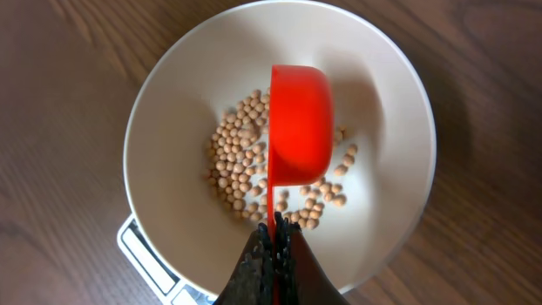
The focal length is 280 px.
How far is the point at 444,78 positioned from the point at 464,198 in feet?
0.325

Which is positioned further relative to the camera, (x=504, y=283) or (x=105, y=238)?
(x=105, y=238)

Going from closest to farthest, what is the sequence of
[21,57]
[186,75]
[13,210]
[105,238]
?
1. [186,75]
2. [105,238]
3. [13,210]
4. [21,57]

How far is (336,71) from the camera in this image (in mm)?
182

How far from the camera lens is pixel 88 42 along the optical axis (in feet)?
1.064

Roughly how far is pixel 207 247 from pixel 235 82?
0.119m

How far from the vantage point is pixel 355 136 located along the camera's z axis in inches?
7.84

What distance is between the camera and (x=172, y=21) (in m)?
0.306

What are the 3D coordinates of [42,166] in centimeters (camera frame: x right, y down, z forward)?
(-24.8, 1.5, 30.1)

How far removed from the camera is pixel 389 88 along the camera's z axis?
153 millimetres

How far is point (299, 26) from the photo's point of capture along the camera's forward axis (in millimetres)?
172

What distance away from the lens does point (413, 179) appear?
0.139 metres

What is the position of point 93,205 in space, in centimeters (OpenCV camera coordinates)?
(-17.7, 5.3, 27.9)

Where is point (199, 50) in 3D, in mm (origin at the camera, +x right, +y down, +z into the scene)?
(-47, -67, 182)

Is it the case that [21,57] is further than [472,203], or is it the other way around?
[21,57]

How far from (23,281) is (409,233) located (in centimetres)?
35.4

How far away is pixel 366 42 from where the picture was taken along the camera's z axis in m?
0.152

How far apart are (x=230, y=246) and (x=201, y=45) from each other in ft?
0.426

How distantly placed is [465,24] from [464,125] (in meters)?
0.091

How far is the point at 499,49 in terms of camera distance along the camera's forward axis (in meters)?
0.233

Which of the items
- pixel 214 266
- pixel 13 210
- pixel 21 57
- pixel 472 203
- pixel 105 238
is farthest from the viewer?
pixel 21 57

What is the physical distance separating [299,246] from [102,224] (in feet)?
0.866
